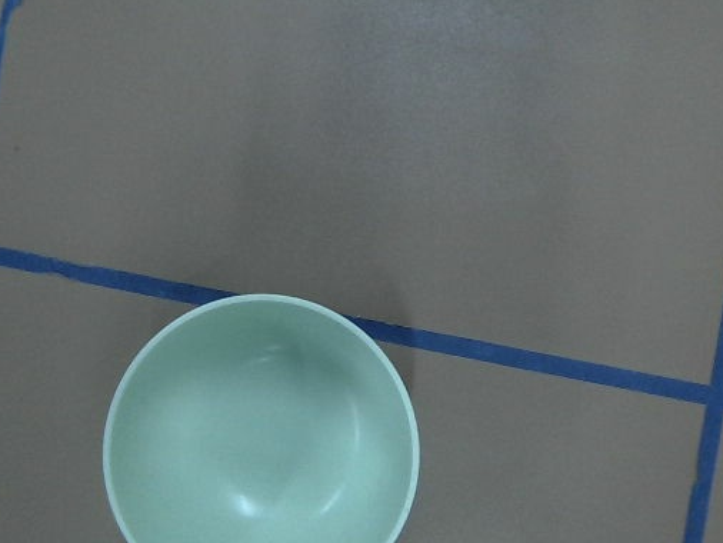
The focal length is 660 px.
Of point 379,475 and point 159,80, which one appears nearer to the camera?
point 379,475

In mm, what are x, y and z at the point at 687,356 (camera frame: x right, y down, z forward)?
(167, 44, 337)

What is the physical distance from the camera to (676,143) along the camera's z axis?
0.34 metres

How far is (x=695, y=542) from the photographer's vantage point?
332 millimetres

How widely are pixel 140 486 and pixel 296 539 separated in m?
0.08

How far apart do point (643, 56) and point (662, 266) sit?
11.1 cm

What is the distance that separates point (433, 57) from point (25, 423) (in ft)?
0.93

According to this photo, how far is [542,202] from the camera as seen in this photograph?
342mm

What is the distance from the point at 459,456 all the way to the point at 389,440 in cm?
5.1

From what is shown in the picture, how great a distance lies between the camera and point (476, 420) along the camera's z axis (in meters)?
0.34

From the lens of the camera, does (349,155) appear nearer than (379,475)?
No

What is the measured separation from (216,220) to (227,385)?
85mm

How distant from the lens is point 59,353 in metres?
0.34

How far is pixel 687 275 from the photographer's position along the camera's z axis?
339mm

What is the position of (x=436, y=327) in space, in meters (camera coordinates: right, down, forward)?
(0.039, 0.029, 0.340)

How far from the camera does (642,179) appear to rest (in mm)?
342

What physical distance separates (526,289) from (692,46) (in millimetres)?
156

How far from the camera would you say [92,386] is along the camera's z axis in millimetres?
342

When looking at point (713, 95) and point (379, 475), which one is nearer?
point (379, 475)

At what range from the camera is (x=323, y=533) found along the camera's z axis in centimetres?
31.3

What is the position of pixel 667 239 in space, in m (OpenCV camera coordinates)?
(0.158, -0.017, 0.340)
